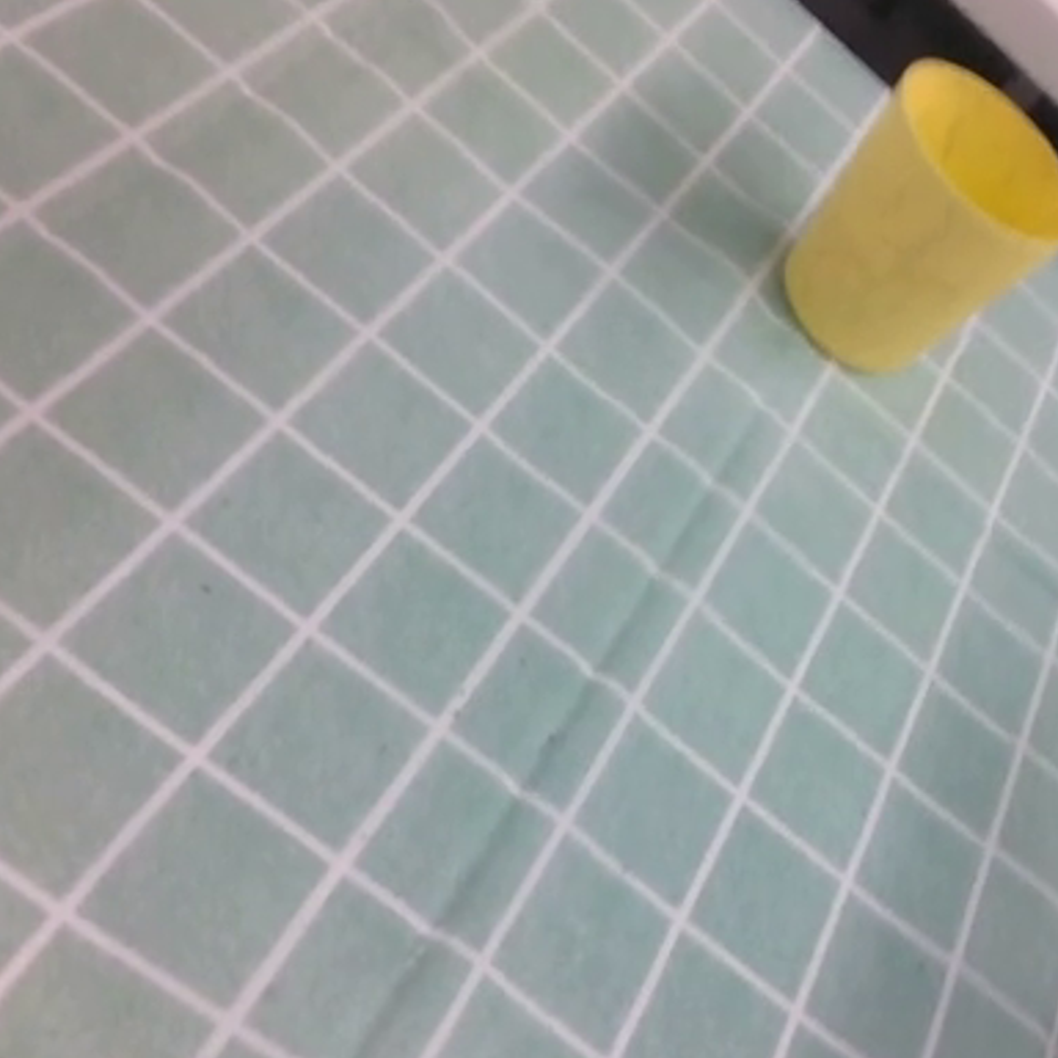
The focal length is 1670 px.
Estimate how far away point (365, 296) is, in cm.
47.2
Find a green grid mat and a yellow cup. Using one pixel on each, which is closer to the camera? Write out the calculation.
Green grid mat: at (340, 646), depth ≈ 40.5 cm
Yellow cup: at (924, 210), depth ≈ 53.3 cm
Comparison: 40.5 < 53.3
Answer: green grid mat
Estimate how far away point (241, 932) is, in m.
0.353
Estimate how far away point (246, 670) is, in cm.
38.6
